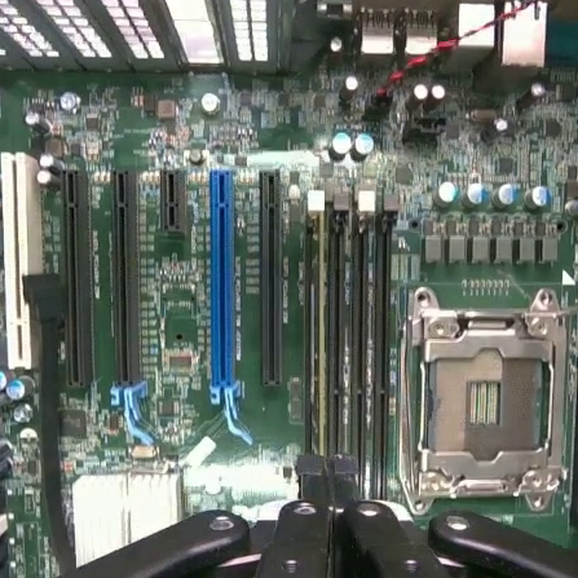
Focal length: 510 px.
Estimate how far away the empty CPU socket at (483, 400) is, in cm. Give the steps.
Real size ~ 8.4 cm
Edges: (481, 496), (485, 311)
Apparent size = sqrt((485 - 481)**2 + (496 - 311)**2) = 185 px
Distance = focal length * real size / apparent size = 510 * 8.4 / 185 = 23.2 cm
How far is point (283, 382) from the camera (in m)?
0.226
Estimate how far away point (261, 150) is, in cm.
21.9
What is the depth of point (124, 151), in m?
0.216
